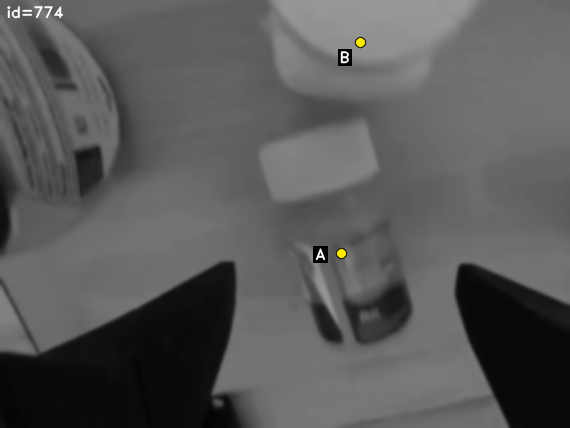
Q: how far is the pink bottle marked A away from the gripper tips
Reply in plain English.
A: The gap from the gripper tips to the pink bottle marked A is around 0.7 inches.
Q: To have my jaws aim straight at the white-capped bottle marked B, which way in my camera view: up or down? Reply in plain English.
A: To face the white-capped bottle marked B head-on, the arm should shift in its camera frame up.
